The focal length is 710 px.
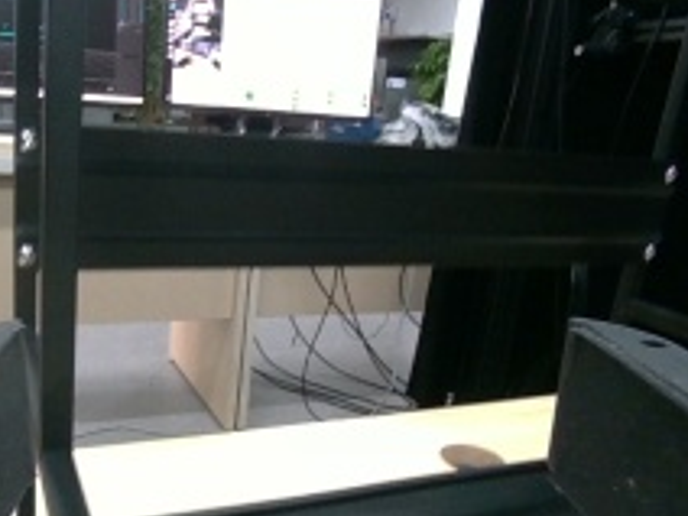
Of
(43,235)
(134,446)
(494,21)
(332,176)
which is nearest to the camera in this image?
(43,235)

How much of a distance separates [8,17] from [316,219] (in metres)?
1.557

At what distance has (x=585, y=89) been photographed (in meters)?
1.343

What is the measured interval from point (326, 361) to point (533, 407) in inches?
69.83

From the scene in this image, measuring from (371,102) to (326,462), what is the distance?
1.607m

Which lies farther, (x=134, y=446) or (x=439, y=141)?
(x=439, y=141)

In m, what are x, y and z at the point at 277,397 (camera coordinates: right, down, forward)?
(-0.197, 0.405, 2.021)

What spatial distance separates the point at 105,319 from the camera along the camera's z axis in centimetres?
149.2

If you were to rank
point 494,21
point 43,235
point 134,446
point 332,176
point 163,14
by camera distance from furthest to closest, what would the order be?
point 163,14
point 494,21
point 134,446
point 332,176
point 43,235

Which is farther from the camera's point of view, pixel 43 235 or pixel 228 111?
pixel 228 111

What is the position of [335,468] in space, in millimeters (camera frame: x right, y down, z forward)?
(-6, 136, 449)

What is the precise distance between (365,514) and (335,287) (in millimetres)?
1369

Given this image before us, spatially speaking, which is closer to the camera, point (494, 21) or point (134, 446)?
point (134, 446)

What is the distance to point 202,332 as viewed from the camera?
191.7cm

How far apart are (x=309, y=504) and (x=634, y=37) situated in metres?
1.149

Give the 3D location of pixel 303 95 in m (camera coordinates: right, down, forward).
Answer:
(-0.114, -0.421, 1.881)

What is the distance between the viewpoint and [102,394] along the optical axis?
6.245ft

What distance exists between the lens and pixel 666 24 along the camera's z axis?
125.5 centimetres

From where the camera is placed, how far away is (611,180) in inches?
15.18

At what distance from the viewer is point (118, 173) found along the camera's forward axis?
26.3 cm

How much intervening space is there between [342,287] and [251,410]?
453mm

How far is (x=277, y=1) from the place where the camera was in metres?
1.799

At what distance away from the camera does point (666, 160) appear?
1.329ft
